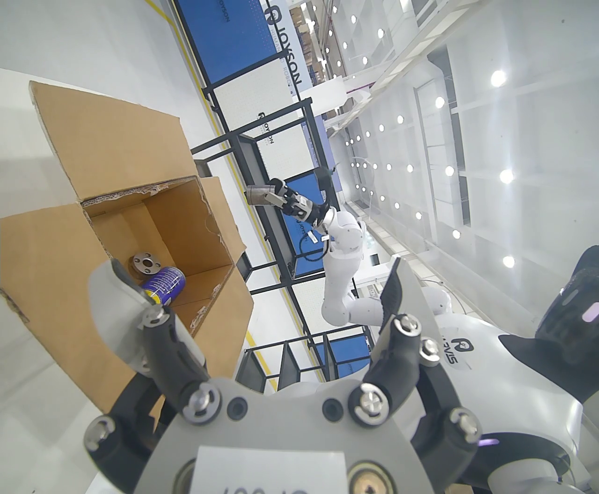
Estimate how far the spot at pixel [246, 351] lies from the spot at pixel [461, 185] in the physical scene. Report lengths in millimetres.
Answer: 5078 mm
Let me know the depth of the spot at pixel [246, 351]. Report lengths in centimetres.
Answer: 195.0 cm
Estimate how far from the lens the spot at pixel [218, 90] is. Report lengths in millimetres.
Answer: 2752 mm
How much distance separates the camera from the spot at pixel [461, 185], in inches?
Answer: 172.0 in
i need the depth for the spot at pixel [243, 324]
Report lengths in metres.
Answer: 0.506 m
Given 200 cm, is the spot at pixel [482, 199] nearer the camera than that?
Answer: no
